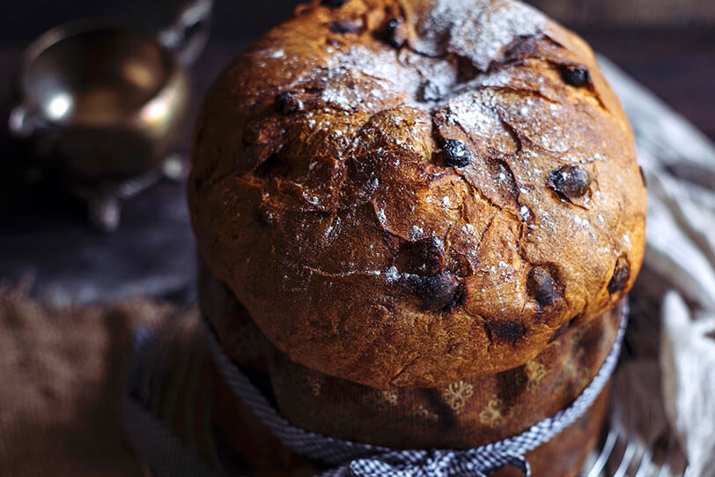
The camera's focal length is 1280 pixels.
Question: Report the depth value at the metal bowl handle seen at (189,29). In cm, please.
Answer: 70.5 cm

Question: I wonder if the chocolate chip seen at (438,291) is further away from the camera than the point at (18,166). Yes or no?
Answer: no

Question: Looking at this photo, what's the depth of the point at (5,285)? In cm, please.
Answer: 64.2 cm

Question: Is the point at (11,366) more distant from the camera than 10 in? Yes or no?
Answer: yes

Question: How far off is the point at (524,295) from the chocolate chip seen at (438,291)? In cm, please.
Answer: 2.9 cm

